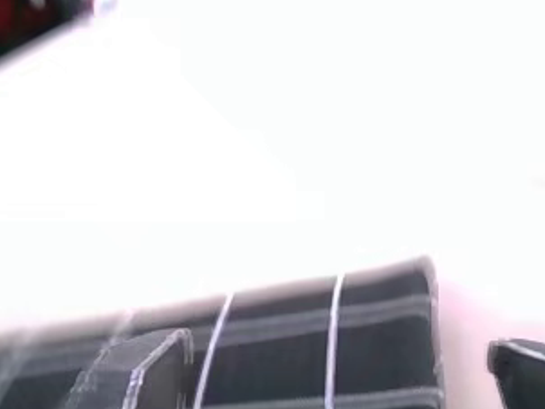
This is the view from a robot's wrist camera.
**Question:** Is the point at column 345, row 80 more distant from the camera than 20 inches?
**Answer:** No

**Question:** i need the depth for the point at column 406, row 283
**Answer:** 0.225 metres

